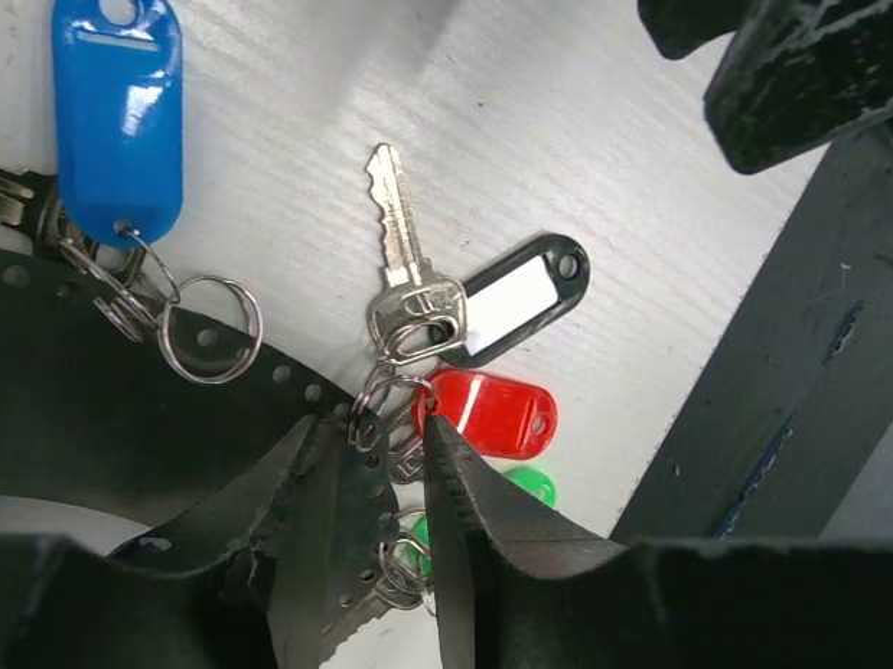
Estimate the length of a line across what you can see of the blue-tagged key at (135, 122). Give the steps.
Physical size: about 2.1 cm
Edge pixels: (56, 124), (180, 122)
Apparent size = sqrt((180 - 56)^2 + (124 - 122)^2) = 124 px
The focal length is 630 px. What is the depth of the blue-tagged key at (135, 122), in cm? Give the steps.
Depth = focal length * physical size / apparent size = 630 * 2.1 / 124 = 10.7 cm
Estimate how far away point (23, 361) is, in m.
0.119
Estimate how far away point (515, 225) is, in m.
0.161
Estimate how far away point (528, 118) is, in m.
0.152
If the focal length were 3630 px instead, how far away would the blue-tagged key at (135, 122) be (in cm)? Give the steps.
Depth = focal length * physical size / apparent size = 3630 * 2.1 / 124 = 61.5 cm
